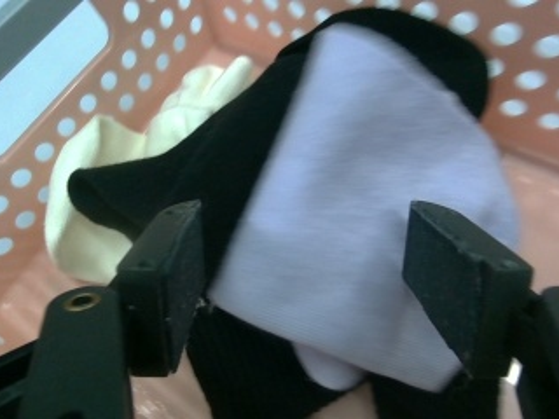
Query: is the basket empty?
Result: No, there are several pieces of fabric in it.
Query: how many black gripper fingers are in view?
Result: There are two gripper fingers in view.
Query: Does the spot at pixel (268, 309) fall at a range of less than 7 cm from the camera?
Result: No
Query: Need depth of the spot at (79, 243) from the camera. Round it.
Result: 17 cm
Query: Is the spot at (194, 175) farther from the camera than the spot at pixel (175, 27)?
Result: No
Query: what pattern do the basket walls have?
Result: rows of round holes
